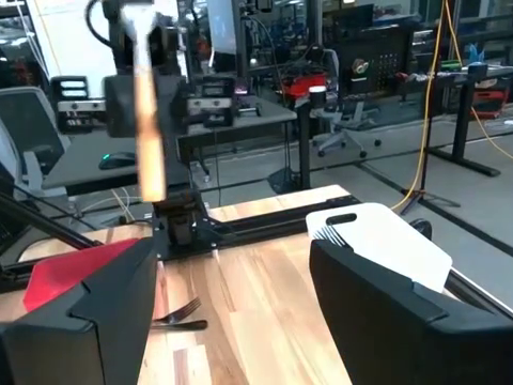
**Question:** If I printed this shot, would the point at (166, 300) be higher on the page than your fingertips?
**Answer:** No.

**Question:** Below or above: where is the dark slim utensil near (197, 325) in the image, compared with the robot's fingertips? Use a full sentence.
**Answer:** In the image, the dark slim utensil near (197, 325) is below the robot's fingertips.

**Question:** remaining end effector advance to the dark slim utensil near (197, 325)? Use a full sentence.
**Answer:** The gripper's remaining advance to be level with the dark slim utensil near (197, 325) is 31.3 centimetres.

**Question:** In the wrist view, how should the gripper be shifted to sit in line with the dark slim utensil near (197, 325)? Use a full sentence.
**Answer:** To face the dark slim utensil near (197, 325) head-on, the hand should translate 3.0 centimetres left and 30.9 centimetres down.

